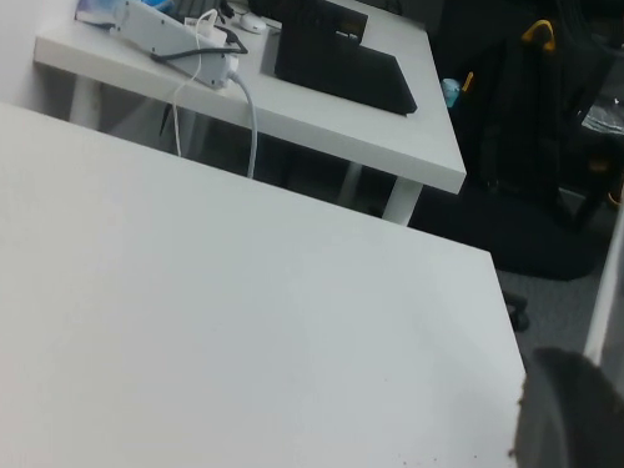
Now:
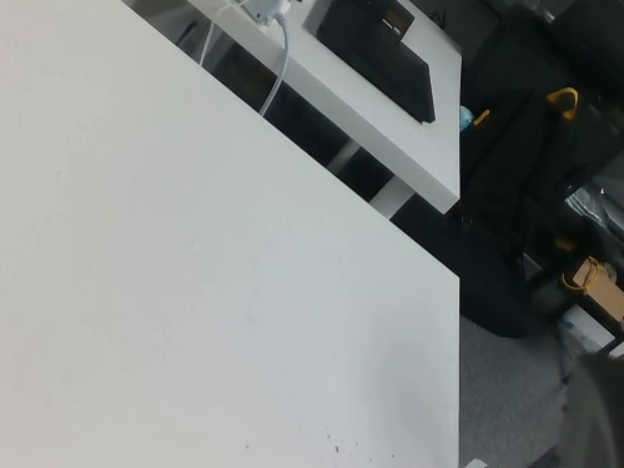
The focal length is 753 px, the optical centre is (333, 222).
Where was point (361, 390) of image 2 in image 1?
[426, 403]
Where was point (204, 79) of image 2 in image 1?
[181, 164]
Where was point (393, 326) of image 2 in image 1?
[439, 327]
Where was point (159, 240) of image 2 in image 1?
[186, 337]
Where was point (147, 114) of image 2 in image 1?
[138, 221]
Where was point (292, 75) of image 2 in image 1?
[265, 123]
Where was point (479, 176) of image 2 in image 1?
[488, 136]
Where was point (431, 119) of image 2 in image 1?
[413, 108]
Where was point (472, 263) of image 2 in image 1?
[513, 223]
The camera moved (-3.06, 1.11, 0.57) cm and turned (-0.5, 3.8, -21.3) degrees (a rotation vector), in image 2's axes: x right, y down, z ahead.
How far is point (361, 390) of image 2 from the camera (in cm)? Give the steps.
Match in image 1: (426, 403)
Lens distortion: small
Without the rotation = (426, 403) rotated by (0.5, -3.8, 21.3) degrees = (306, 408)
Disparity in x = 306 - 361 = -55 px
Pixels from centre = 306 - 333 = -27 px
Depth = (focal length * move right - pixels from centre * move ahead) / disparity = (753 * (-3.06) - (-27) * 0.57) / (-55) = (-2304.18 - (-15.39)) / (-55) = -2288.79 / (-55) = 41.6 cm
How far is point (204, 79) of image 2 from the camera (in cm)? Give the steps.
Match in image 1: (181, 164)
Lens distortion: small
Without the rotation = (181, 164) rotated by (0.5, -3.8, 21.3) degrees = (163, 95)
Disparity in x = 163 - 204 = -41 px
Pixels from centre = 163 - 333 = -170 px
Depth = (focal length * move right - pixels from centre * move ahead) / disparity = (753 * (-3.06) - (-170) * 0.57) / (-41) = (-2304.18 - (-96.9)) / (-41) = -2207.28 / (-41) = 53.8 cm
